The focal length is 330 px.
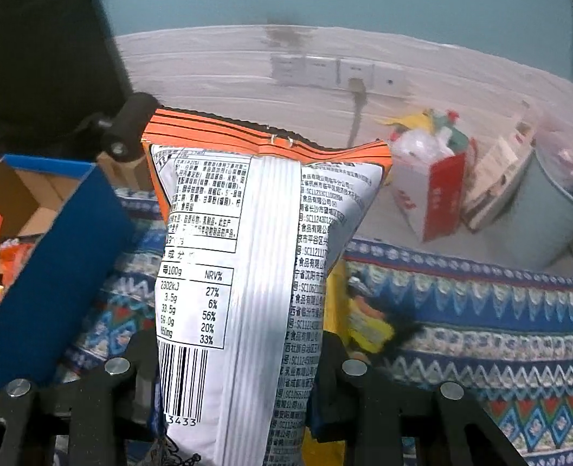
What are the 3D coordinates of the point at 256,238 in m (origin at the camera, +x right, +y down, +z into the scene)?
(-0.007, 0.001, 0.079)

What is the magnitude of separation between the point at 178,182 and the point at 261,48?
807 mm

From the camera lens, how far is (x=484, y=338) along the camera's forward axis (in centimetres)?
28.7

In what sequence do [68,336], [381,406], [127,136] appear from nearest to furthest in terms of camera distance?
[381,406] < [68,336] < [127,136]

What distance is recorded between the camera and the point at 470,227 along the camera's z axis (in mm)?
795

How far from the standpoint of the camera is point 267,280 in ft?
0.256

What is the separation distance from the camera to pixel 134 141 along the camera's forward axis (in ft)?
2.805

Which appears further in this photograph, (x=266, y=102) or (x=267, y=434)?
(x=266, y=102)

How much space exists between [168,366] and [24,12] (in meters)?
0.900

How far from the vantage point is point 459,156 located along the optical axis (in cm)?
61.8

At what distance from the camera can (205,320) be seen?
75 millimetres

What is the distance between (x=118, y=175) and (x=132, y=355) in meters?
0.972

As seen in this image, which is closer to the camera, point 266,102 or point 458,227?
point 458,227

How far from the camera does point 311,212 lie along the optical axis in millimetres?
85

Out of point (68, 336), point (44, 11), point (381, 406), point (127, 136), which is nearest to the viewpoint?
point (381, 406)

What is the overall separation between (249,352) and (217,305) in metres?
0.014

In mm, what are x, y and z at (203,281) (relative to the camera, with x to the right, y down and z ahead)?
(-19, 12, 77)

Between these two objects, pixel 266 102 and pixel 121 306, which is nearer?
pixel 121 306

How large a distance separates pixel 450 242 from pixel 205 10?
0.860 metres

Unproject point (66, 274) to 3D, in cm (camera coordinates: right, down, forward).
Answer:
(-21.5, 4.4, 27.8)

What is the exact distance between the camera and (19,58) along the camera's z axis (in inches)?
20.68

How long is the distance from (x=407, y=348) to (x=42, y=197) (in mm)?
521

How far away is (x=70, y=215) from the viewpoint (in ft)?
0.891
